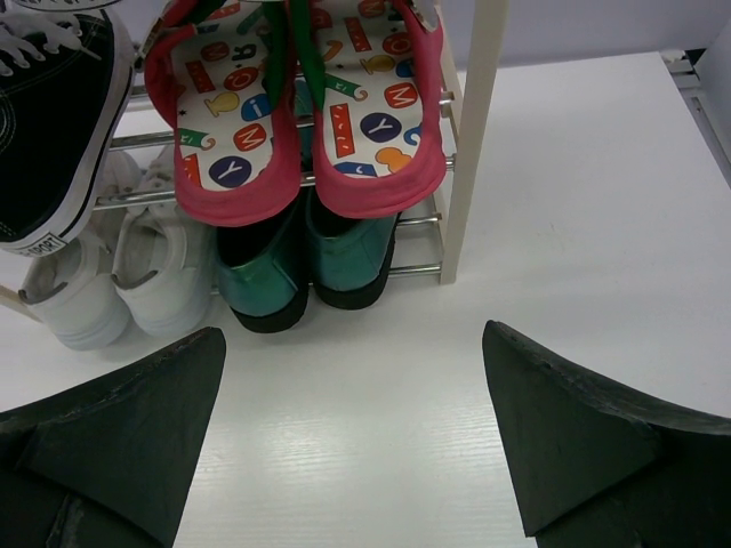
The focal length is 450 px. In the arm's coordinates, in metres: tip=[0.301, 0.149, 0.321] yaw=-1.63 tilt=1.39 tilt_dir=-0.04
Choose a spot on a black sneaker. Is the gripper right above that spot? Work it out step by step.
Black sneaker: at (64, 63)
Spot straight below the gripper: (400, 461)
Offset right in the picture ~ -0.216 m
Offset up in the picture ~ 0.235 m
Picture right, in the arm's axes = (cos(yaw), sin(yaw)) = (cos(-1.63), sin(-1.63)) = (-0.059, -0.998)
Picture up, in the arm's axes = (-sin(yaw), cos(yaw)) = (0.998, -0.059)
Move = offset right * picture right + offset up * picture up = -0.216 * (-0.059, -0.998) + 0.235 * (0.998, -0.059) = (0.247, 0.202) m
Goal = tip + move = (0.301, 0.149) + (0.247, 0.202) = (0.548, 0.351) m
Distance to move = sqrt(0.247**2 + 0.202**2) = 0.319 m
Lined up (within 0.02 m)? 0.319 >= 0.02, so no
